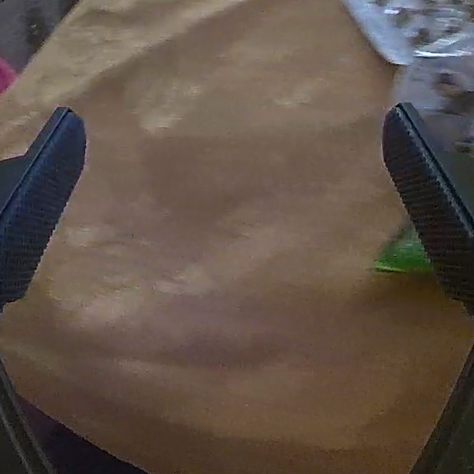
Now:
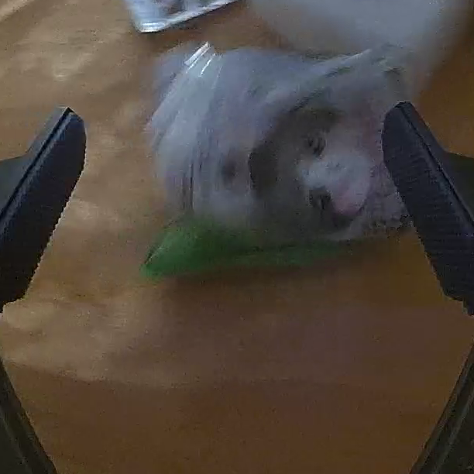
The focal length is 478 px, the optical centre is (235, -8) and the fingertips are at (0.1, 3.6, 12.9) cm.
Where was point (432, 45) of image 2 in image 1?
out of view
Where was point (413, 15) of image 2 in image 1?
out of view
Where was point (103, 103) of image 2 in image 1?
[347, 139]
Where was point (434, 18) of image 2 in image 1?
out of view
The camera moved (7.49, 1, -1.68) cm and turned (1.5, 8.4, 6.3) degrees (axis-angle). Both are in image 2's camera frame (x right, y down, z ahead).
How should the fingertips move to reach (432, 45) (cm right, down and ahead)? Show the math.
In image 1: out of view, so can't triangulate
Depth by eye ≈ 14.3 cm
Right of the camera ≈ 6.3 cm
Down from the camera ≈ 1.7 cm
Offset = (right, down, depth) − fingertips = (6.3, 1.7, 14.3) − (0.1, 3.6, 12.9) = (6.2, -1.9, 1.4) cm
Would closing now pinch that exact spot? no
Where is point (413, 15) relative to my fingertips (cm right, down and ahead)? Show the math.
In image 1: out of view, so can't triangulate
Depth by eye ≈ 13.7 cm
Right of the camera ≈ 5.4 cm
Down from the camera ≈ 0.7 cm
Offset = (right, down, depth) − fingertips = (5.4, 0.7, 13.7) − (0.1, 3.6, 12.9) = (5.3, -2.9, 0.8) cm
Would closing now pinch that exact spot? no
